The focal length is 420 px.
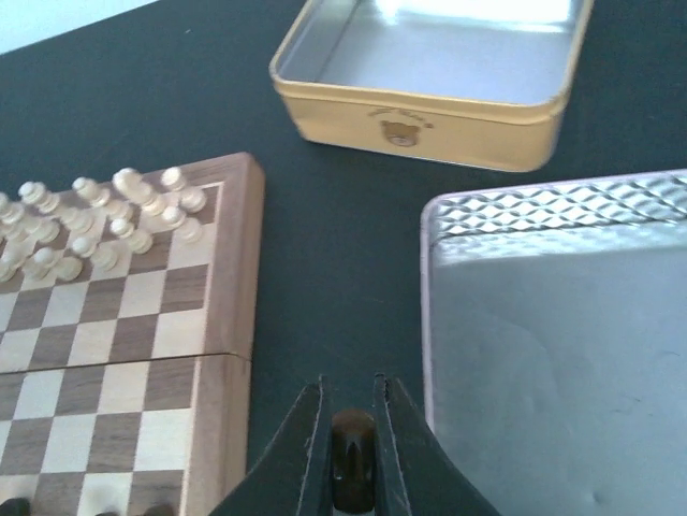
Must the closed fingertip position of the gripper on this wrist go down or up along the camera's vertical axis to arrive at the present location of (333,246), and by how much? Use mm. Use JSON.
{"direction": "up", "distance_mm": 41}

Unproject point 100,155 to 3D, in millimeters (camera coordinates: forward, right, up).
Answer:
(378, -216, 94)

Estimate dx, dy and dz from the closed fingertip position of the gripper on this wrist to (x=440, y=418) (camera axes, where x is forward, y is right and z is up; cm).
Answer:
(11.6, 4.8, -4.7)

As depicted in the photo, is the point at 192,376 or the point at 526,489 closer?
the point at 526,489

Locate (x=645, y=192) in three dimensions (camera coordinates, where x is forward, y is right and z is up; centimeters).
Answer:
(20.1, 14.8, 3.2)

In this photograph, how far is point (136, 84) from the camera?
0.41m

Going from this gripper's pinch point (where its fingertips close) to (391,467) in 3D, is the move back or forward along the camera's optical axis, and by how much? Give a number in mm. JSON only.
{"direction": "back", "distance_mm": 35}

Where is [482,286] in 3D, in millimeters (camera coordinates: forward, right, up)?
(234, 80, -15)

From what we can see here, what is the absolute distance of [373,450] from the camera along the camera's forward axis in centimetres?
8.6

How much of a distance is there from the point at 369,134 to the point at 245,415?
0.19 m

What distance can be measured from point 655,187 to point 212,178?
258mm

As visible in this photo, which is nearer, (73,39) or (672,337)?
(672,337)

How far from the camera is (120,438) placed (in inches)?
8.97

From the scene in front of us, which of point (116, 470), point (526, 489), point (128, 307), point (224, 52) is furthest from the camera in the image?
point (224, 52)

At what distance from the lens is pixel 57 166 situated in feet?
1.27

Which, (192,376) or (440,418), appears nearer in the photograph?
(440,418)

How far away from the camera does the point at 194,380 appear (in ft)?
0.76

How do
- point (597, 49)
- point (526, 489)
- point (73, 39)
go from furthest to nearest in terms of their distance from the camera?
point (73, 39), point (597, 49), point (526, 489)

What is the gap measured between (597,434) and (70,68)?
574mm

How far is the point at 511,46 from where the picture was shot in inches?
12.01

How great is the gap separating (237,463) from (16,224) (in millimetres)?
228

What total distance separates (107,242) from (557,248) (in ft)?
0.95

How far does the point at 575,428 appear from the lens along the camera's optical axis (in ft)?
0.64

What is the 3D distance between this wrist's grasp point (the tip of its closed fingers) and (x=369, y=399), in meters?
0.14

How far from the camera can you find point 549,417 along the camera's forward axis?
0.655 feet

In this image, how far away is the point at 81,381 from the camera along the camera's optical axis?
250mm

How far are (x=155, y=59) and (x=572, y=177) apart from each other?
39.9cm
